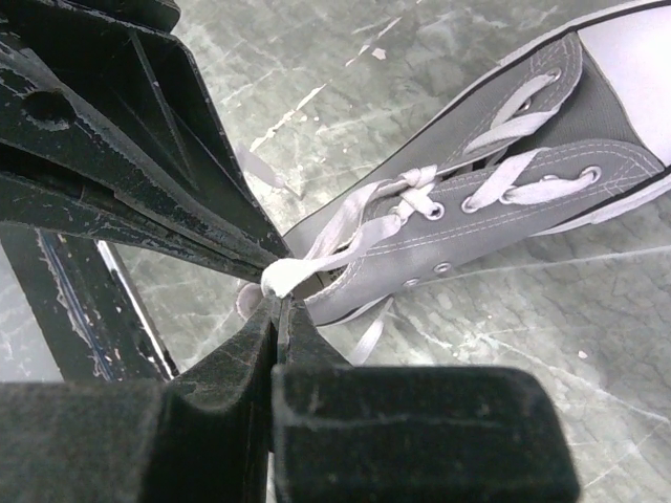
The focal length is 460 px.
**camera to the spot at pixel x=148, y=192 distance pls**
The estimated depth of the spot at pixel x=148, y=192 from the camera is 10.9cm.

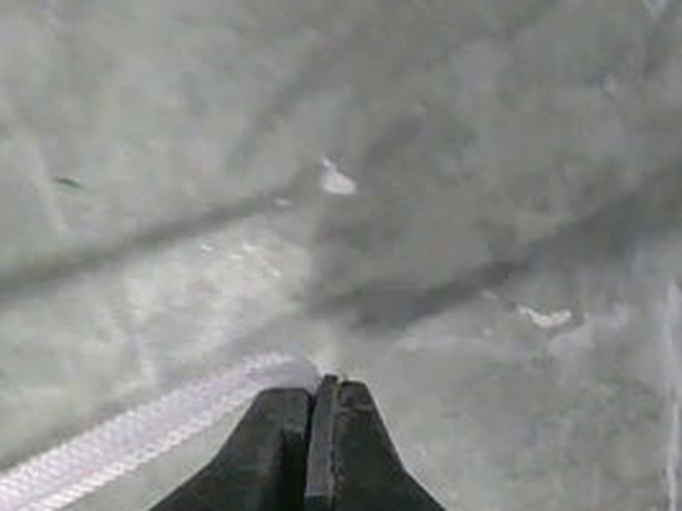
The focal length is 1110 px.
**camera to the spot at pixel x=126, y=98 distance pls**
The estimated depth of the spot at pixel x=126, y=98 from the camera is 14.6cm.

